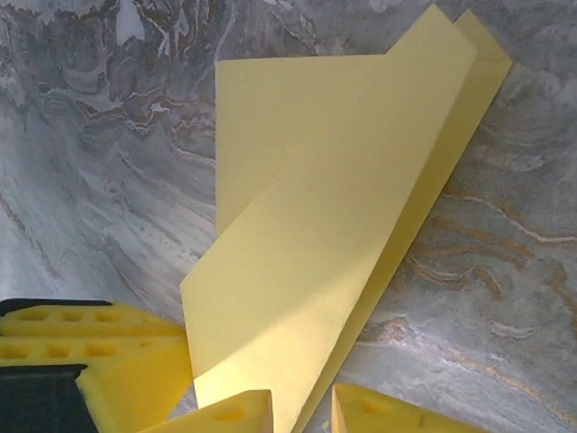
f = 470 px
Aligning the fingers with the paper @ <339, 148>, as seen in the wrist camera, takes a vertical move of 4.1 cm up.
The left/right gap between the gripper fingers and the paper @ <339, 148> measures 0.9 cm to the right.
Seen from the camera, the paper @ <339, 148> lies at a depth of 11.6 cm.
